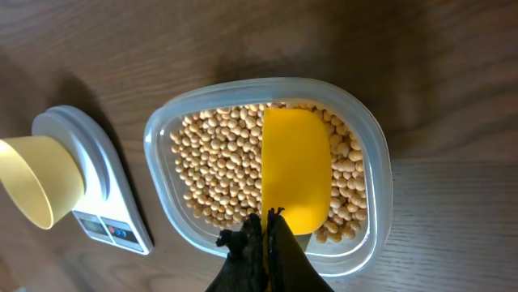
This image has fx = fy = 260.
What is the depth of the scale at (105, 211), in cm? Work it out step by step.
Actual span ≈ 22.2 cm
Edges: (56, 107), (129, 250)
Span in the image = √((129 - 56)² + (250 - 107)²) = 161 px
Distance = focal length · actual span / span in the image = 260 · 22.2 / 161 = 35.9 cm
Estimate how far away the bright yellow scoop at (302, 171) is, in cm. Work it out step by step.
Actual span ≈ 3.1 cm
Edges: (261, 171), (329, 171)
Span in the image = 329 - 261 = 68 px
Distance = focal length · actual span / span in the image = 260 · 3.1 / 68 = 11.9 cm
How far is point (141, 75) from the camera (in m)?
0.27
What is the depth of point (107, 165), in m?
0.32
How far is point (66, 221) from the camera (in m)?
0.50
